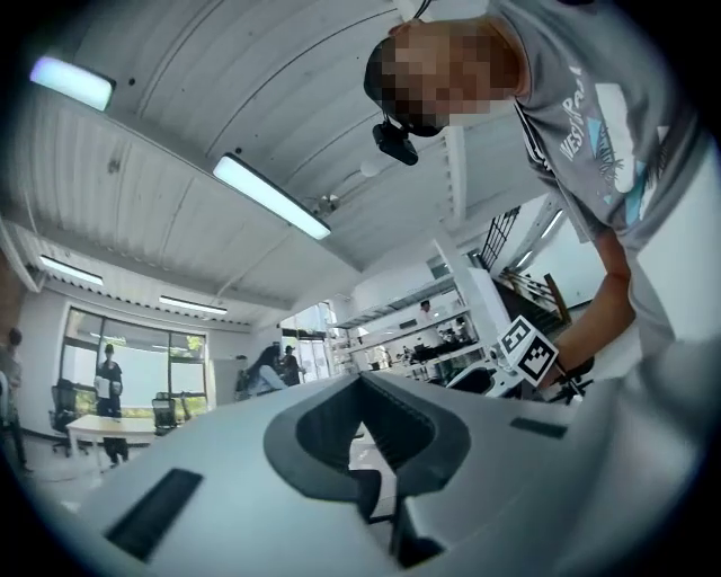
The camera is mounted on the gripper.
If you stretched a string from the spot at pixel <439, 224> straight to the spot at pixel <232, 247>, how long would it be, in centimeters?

315.3 centimeters

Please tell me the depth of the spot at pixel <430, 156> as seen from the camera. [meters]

1.512 meters

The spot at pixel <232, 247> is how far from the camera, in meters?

1.905 meters

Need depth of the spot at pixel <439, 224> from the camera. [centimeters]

260.7 centimeters

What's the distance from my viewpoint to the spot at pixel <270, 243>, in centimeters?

210.0 centimeters

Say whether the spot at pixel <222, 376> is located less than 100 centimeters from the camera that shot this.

No

